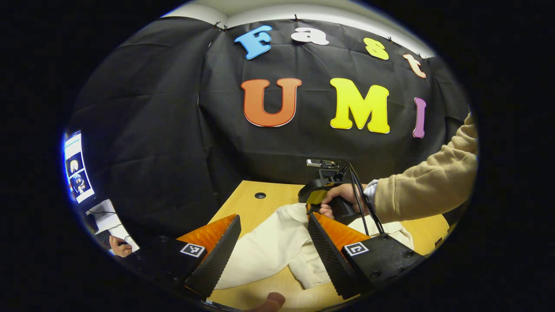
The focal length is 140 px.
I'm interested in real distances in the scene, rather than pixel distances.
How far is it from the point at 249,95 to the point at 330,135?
456 millimetres

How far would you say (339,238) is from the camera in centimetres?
8.7

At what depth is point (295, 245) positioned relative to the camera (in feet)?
0.967

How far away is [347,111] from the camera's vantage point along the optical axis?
567 mm

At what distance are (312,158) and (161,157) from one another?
2.507 ft

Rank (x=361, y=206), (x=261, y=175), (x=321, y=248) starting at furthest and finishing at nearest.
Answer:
(x=261, y=175) → (x=361, y=206) → (x=321, y=248)

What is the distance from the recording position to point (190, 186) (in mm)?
679

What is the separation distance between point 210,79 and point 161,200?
81.0 centimetres

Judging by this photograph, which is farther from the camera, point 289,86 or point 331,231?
point 289,86

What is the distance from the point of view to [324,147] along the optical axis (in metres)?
0.645

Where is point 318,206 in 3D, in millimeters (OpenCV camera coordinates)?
(115, 149, 356)

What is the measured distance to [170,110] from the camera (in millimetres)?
489

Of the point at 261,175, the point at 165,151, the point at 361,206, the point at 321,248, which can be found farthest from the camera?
the point at 261,175

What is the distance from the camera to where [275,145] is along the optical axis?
0.678 metres

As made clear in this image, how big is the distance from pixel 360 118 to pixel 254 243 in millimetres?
737

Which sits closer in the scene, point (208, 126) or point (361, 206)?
point (361, 206)

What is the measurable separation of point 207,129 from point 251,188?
1.440ft

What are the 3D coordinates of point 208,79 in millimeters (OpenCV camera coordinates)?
(-375, -500, 573)

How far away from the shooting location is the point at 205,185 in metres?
0.756

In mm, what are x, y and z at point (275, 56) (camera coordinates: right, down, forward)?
(-4, -628, 548)

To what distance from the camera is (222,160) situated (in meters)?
0.759

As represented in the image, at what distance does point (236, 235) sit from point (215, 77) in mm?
806

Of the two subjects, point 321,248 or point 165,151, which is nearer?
point 321,248
